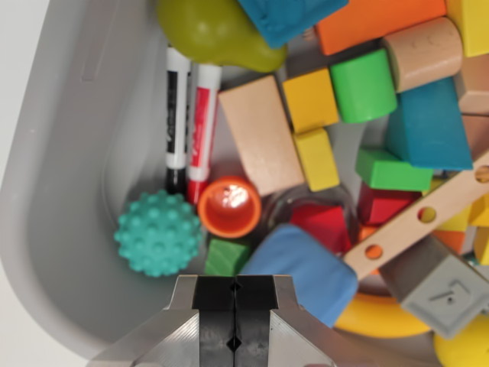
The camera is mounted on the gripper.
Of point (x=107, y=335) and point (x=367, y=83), point (x=107, y=335) is higher.
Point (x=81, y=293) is 8.9 cm above the tabletop.
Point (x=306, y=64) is 0.0 cm above the tabletop.
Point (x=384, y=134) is 0.0 cm above the tabletop.
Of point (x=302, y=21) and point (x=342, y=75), point (x=302, y=21) is higher.
